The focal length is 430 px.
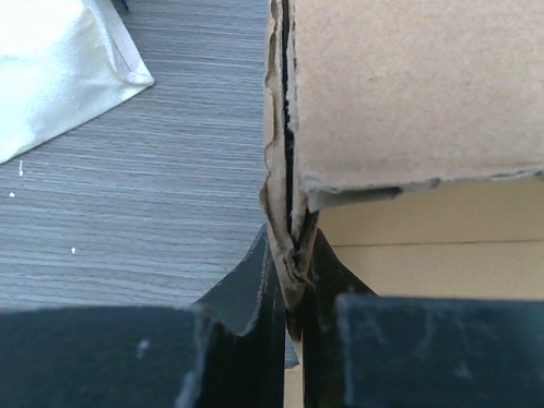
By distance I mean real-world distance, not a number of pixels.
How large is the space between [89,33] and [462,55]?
0.712 feet

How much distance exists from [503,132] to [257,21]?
26.0cm

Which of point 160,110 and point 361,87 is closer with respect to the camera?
point 361,87

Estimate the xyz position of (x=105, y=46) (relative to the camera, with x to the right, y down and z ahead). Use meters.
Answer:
(-0.094, -0.089, 0.245)

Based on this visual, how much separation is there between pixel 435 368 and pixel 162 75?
0.287m

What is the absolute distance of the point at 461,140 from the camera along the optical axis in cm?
7.0

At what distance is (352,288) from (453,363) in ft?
0.197

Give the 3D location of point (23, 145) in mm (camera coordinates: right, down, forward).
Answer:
(-151, -36, 269)

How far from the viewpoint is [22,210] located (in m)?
0.263

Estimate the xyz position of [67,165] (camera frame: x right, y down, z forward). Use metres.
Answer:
(-0.125, -0.024, 0.270)

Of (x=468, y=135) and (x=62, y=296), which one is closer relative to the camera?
(x=468, y=135)

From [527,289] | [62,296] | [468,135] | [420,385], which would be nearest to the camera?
[420,385]

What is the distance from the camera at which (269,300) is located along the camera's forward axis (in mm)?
86

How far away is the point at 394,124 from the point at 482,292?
0.181 m

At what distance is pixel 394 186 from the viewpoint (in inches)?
2.69

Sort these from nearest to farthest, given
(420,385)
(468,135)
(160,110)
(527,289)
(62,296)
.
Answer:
(420,385) < (468,135) < (527,289) < (62,296) < (160,110)

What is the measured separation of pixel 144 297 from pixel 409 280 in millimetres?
142

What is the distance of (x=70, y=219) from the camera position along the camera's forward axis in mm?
258

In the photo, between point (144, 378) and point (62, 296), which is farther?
point (62, 296)

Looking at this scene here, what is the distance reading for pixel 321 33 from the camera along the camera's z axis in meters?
0.077

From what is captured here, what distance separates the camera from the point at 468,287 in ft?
0.717

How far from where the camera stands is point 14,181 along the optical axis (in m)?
0.269

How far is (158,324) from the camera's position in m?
0.035
